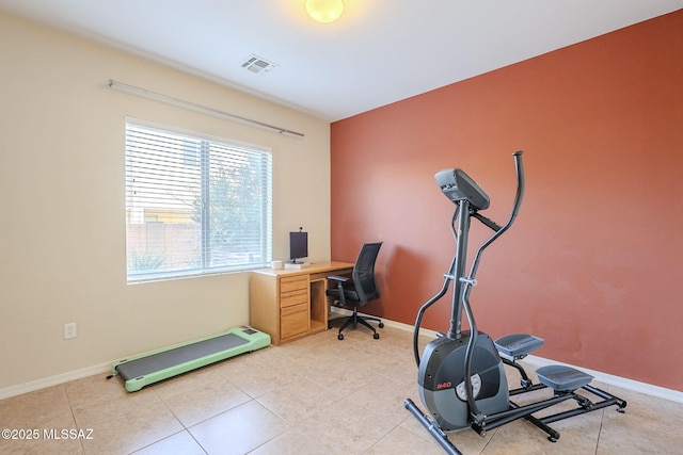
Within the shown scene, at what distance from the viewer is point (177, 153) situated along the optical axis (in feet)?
9.95

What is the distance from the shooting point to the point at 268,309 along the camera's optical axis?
3.26 meters

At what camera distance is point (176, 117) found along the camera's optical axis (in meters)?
2.98

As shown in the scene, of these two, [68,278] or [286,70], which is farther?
[286,70]

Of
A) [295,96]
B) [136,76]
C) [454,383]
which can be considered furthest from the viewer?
[295,96]

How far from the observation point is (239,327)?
339 centimetres

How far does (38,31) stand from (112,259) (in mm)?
1796

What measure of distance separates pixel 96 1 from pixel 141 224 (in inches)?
66.0

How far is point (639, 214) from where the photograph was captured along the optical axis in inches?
90.7

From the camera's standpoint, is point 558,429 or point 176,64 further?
point 176,64

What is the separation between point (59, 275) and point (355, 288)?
256 centimetres

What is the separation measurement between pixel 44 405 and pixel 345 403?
203 cm

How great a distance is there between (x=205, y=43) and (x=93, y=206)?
1.62m

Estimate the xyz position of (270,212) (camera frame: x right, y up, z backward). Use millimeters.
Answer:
(-874, 184, -3787)

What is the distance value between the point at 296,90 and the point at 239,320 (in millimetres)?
2649

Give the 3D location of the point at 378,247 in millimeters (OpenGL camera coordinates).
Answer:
(423, -233, -3535)

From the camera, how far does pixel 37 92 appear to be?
7.50 ft

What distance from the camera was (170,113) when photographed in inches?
116

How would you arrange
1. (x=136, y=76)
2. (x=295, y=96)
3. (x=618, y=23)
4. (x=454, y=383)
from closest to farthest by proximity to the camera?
(x=454, y=383) < (x=618, y=23) < (x=136, y=76) < (x=295, y=96)

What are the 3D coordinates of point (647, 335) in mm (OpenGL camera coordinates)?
(2261, -797, -2273)

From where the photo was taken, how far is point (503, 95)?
2.92 meters

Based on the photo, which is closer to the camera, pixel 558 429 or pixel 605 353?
pixel 558 429

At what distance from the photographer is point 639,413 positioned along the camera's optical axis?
201 centimetres
